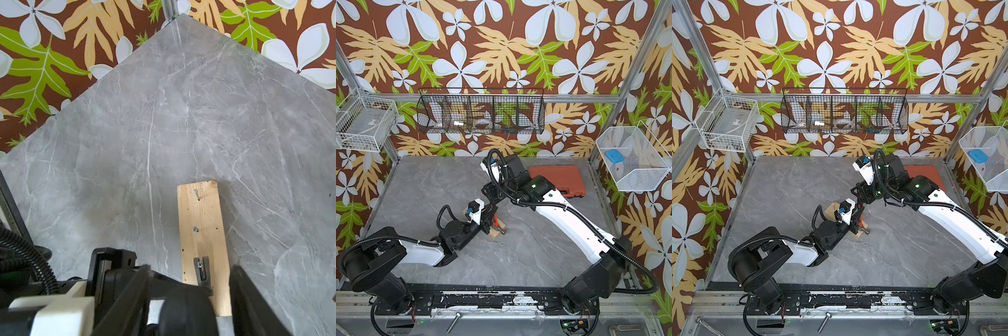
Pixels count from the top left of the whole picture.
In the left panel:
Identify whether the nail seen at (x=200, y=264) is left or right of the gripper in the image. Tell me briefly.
The answer is right.
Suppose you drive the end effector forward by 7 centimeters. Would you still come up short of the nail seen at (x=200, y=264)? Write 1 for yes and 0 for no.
1
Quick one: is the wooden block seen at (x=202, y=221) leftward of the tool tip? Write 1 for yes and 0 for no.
0
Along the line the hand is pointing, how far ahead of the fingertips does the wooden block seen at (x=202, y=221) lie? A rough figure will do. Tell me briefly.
About 20 centimeters, forward only.
